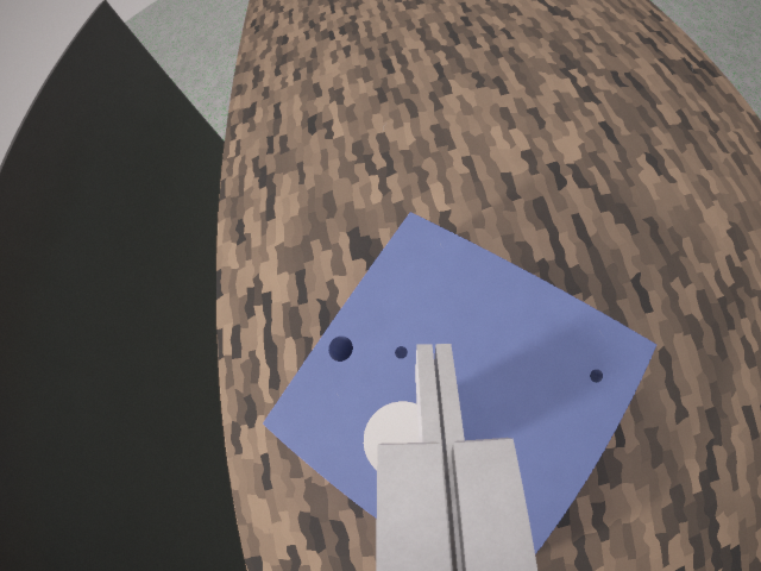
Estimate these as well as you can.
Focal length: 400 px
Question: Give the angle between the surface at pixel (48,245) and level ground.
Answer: approximately 90°

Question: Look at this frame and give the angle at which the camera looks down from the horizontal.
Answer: approximately 64°

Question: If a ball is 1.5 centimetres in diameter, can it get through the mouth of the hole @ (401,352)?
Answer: nope

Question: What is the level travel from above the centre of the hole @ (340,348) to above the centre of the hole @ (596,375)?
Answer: approximately 14.9 centimetres

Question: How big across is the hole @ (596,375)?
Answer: approximately 0.8 centimetres

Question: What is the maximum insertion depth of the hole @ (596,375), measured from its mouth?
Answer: approximately 1.1 centimetres

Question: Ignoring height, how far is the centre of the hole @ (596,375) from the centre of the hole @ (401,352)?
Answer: approximately 11.2 centimetres

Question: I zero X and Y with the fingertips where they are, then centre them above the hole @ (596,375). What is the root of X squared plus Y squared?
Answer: approximately 7.8 centimetres

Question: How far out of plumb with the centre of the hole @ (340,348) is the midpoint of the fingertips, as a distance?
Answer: approximately 7.3 centimetres

